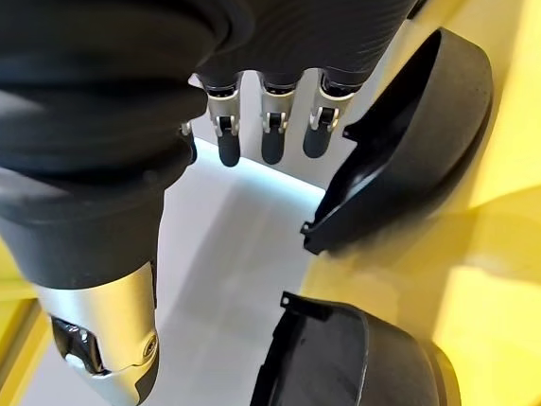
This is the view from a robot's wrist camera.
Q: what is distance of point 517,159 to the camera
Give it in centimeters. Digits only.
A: 15.2
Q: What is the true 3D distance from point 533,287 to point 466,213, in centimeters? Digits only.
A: 6.1
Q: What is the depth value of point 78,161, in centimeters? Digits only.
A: 5.0
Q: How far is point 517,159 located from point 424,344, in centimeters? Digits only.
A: 10.4
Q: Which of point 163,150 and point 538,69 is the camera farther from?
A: point 538,69
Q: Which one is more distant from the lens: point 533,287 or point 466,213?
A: point 466,213
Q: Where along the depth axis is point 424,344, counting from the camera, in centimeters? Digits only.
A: 16.1
